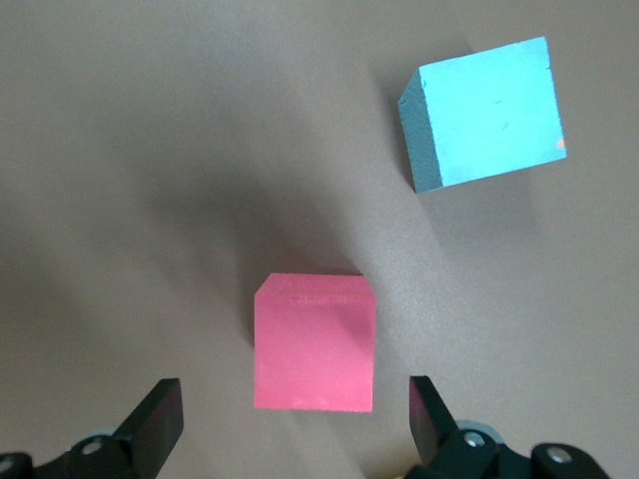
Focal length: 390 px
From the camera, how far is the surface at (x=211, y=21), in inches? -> Roughly 9 in from the viewpoint.
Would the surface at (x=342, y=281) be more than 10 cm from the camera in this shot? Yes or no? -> yes
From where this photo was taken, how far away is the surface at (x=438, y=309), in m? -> The surface at (x=438, y=309) sits about 0.25 m away.
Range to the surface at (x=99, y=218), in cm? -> 24 cm, roughly.
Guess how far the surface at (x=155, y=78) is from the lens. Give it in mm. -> Roughly 238 mm from the viewpoint.
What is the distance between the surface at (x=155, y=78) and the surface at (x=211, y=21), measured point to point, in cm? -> My estimate is 5 cm.
